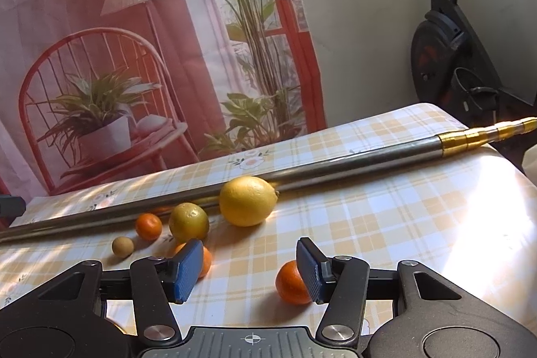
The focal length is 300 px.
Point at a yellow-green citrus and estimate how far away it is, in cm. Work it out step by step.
Pixel: (189, 222)
Edges: (168, 225), (208, 218)
Size in the image = sqrt((208 - 168)^2 + (225 - 218)^2) = 41 px
Physical size: about 4.7 cm
Depth = focal length * physical size / size in the image = 300 * 4.7 / 41 = 34.4 cm
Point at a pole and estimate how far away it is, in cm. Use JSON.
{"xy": [304, 173], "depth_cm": 35.7}
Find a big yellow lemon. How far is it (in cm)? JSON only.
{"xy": [249, 201], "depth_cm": 31.6}
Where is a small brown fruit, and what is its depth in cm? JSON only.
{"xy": [123, 247], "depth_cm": 34.5}
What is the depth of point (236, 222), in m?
0.328
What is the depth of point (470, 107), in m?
0.569
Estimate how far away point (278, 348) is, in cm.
5.5
